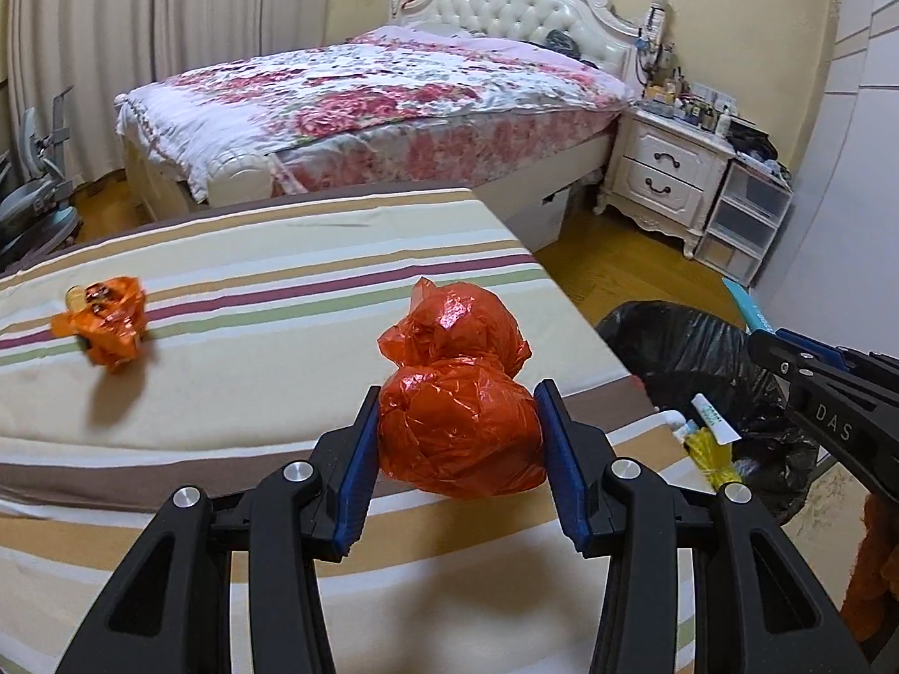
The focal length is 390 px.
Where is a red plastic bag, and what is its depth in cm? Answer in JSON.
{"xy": [456, 430], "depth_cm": 9.8}
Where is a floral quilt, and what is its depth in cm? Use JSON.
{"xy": [279, 103], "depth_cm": 57.9}
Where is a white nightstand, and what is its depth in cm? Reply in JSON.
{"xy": [666, 167], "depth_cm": 147.1}
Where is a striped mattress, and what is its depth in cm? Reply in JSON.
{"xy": [268, 309], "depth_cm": 22.8}
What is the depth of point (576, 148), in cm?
130.2
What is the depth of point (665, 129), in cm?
138.9
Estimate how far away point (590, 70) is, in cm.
142.2
